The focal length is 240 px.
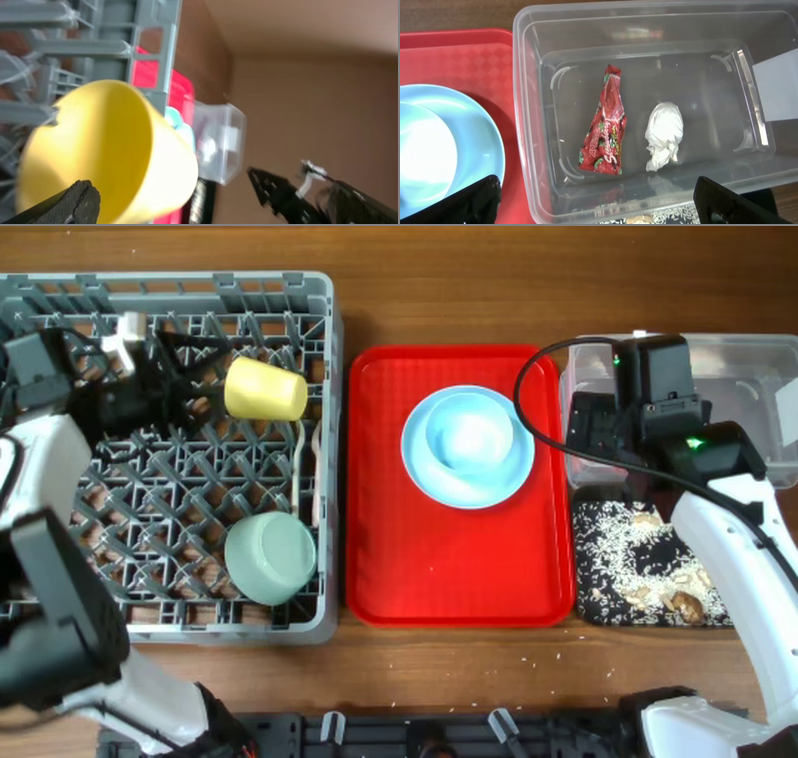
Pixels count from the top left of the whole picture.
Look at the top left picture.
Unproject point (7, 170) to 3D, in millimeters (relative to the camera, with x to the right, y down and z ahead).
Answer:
(-139, 42, 184)

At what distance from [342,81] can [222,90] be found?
49.8cm

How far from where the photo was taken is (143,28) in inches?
9.23

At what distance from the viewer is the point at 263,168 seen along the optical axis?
1026mm

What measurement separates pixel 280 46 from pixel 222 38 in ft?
0.723

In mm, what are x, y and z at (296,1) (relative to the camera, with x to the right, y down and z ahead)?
(243, -273, 575)

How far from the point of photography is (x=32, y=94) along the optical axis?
7.86 inches

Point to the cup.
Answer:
(103, 151)

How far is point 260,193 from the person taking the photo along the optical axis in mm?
467

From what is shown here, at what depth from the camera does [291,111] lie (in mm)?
1004

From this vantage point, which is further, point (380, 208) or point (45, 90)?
point (45, 90)

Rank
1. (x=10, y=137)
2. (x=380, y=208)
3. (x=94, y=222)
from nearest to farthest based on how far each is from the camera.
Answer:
1. (x=380, y=208)
2. (x=94, y=222)
3. (x=10, y=137)

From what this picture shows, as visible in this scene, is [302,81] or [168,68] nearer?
[168,68]

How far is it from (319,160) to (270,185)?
602 millimetres

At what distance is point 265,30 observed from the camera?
2.453 feet

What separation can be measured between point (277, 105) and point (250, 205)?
456 millimetres

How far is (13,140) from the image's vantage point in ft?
0.558

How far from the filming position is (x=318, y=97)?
0.973 metres
